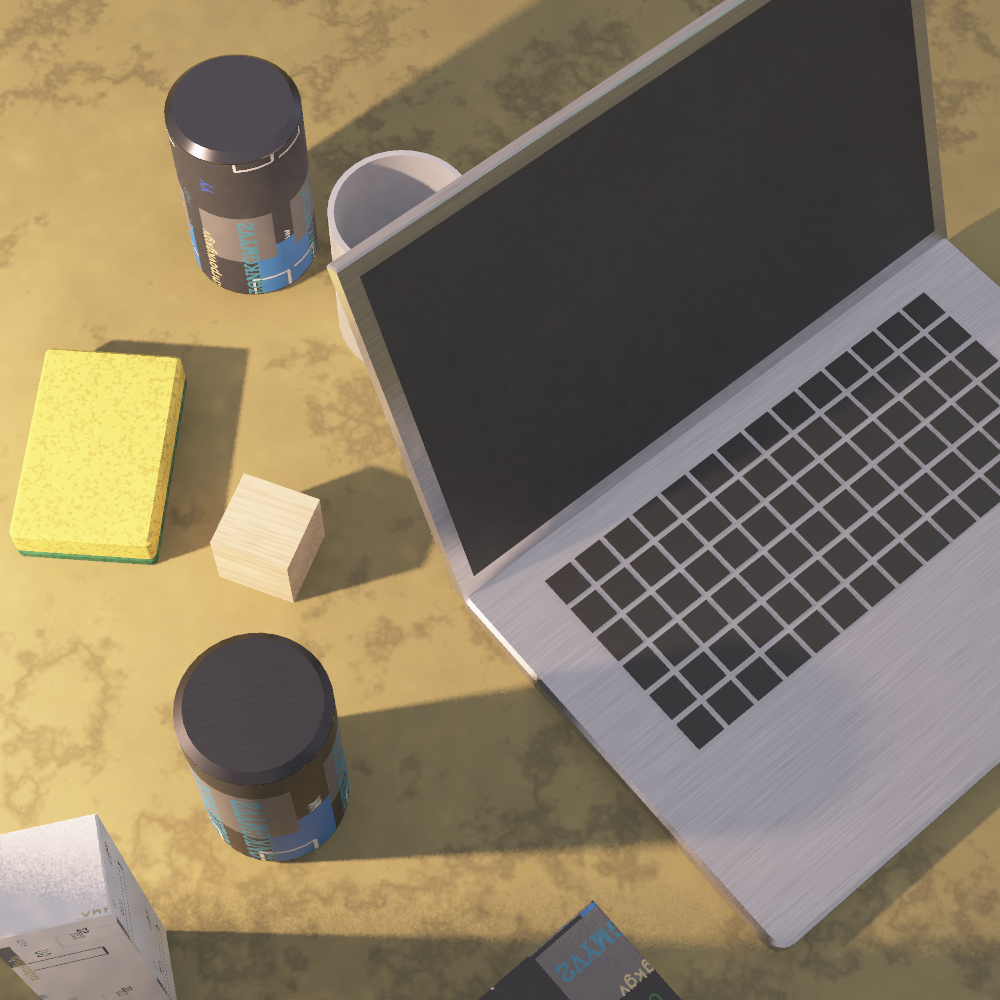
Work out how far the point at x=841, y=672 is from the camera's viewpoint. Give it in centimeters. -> 88.9
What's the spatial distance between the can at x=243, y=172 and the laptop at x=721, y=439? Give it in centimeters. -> 27.2
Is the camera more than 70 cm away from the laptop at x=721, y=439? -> yes
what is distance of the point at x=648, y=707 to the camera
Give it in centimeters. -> 87.9
